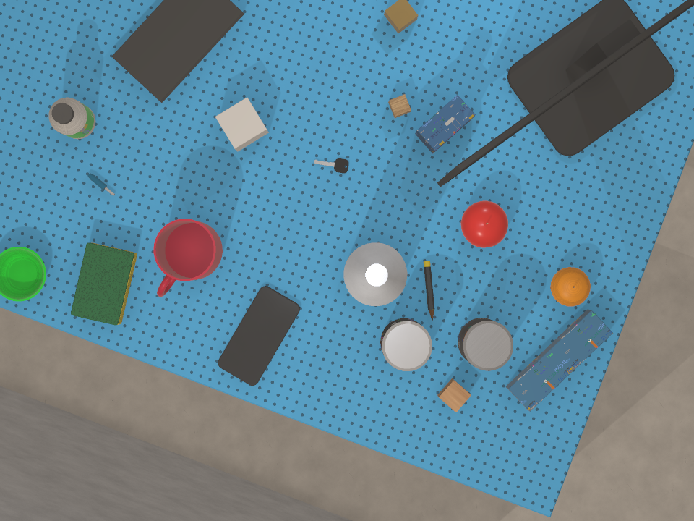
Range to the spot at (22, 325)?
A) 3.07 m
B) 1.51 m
A
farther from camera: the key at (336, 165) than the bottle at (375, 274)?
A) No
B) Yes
B
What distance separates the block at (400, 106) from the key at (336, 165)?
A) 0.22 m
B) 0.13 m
B
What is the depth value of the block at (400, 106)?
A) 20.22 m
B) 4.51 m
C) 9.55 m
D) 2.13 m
D
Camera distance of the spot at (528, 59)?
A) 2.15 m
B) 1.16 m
A
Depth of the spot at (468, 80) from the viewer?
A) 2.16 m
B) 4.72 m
A
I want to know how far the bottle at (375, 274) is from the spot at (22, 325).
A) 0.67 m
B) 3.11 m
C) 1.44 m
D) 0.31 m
C
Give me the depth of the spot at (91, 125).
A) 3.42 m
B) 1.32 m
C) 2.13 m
C
